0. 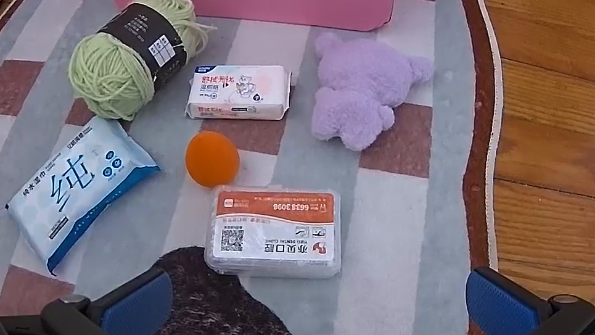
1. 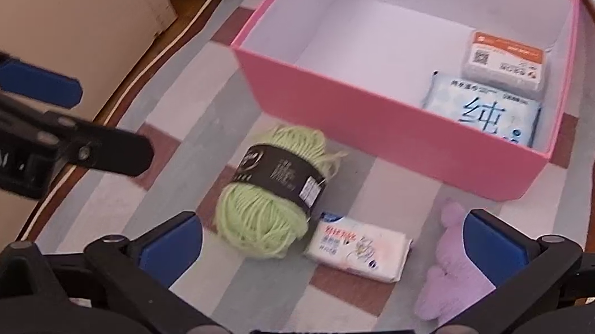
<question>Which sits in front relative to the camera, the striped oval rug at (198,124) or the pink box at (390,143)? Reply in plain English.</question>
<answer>Of the striped oval rug at (198,124) and the pink box at (390,143), the lower depth value goes to the pink box.</answer>
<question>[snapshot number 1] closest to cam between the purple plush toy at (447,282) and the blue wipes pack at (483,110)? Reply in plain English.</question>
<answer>Comparing how far the purple plush toy at (447,282) and the blue wipes pack at (483,110) are from the camera, the nearer is the purple plush toy.</answer>
